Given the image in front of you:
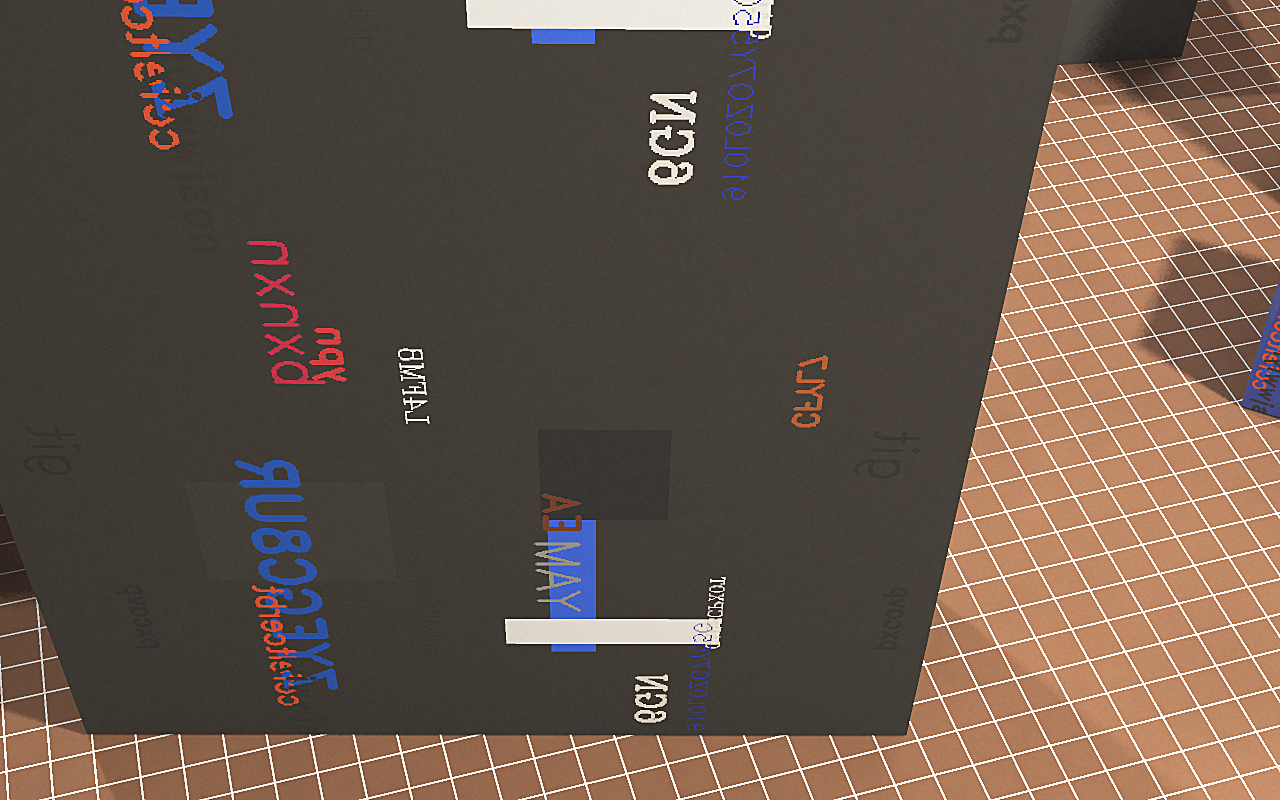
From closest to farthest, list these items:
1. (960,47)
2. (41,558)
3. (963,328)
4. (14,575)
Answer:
(960,47)
(963,328)
(41,558)
(14,575)

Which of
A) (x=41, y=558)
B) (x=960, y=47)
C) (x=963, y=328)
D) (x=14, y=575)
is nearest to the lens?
(x=960, y=47)

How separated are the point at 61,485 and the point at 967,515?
25.3cm

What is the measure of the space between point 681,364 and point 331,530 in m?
0.093

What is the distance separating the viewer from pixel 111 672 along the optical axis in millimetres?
444

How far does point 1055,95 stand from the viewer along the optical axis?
25.77 inches

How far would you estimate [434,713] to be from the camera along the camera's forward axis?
0.458 metres

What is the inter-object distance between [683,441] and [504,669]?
0.093m

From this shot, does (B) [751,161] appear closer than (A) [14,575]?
Yes

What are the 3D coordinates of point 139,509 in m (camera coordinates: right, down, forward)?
(-0.110, 0.024, 0.399)

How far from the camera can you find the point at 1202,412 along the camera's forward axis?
54.9 cm

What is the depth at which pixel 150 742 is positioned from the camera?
463 mm

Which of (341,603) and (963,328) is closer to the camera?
(963,328)

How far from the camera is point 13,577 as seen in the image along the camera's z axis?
1.636ft

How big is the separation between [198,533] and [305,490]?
0.097 feet

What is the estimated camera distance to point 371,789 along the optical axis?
455 mm

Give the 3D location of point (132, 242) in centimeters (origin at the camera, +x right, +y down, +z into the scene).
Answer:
(-9.6, -3.0, 34.2)

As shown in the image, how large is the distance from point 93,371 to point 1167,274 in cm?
36.2

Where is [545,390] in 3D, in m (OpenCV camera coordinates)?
(-0.019, -0.002, 0.372)

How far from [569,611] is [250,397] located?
0.098 m

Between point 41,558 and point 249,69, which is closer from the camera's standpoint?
point 249,69

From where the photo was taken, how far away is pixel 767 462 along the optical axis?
38.9 centimetres

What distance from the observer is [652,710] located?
1.504 feet
